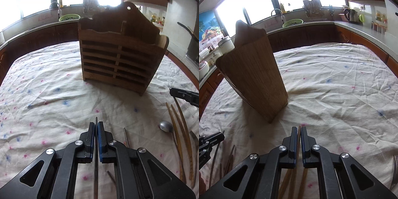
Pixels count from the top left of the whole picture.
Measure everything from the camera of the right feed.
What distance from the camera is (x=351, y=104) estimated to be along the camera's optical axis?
0.152 metres

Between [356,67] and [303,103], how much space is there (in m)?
0.184

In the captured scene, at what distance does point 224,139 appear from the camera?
0.159 metres

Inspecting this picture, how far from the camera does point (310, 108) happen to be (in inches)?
6.61

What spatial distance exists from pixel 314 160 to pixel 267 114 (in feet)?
0.382

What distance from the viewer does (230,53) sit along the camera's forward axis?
2.84 inches

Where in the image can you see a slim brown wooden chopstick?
[299, 137]

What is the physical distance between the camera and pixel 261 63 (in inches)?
4.29

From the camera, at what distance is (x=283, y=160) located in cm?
6.1

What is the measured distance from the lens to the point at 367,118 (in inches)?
5.05

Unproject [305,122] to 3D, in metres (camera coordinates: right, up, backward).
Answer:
(0.011, -0.038, -0.154)

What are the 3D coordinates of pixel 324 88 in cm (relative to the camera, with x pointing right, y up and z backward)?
(5.3, 2.2, -19.1)

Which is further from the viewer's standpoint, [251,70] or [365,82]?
[365,82]

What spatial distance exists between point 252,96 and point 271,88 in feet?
0.112

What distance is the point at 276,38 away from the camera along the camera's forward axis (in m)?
1.016

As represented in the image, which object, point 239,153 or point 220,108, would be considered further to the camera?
point 220,108

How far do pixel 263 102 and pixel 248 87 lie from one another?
3.8 cm
